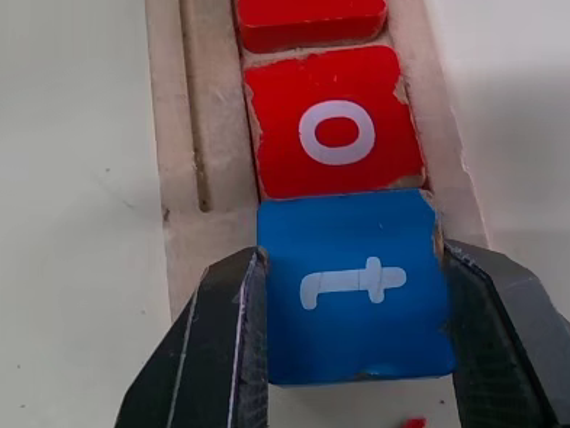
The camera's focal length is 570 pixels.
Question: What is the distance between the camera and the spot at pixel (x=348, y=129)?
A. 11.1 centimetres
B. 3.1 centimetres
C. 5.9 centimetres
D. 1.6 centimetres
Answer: A

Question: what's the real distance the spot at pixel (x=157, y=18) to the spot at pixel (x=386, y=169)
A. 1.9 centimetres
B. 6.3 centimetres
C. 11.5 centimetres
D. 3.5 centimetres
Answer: B

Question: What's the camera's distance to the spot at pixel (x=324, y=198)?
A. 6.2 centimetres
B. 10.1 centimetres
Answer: B

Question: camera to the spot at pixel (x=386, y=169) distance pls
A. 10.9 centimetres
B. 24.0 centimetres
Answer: A

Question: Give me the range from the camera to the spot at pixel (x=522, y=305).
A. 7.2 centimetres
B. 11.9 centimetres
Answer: A

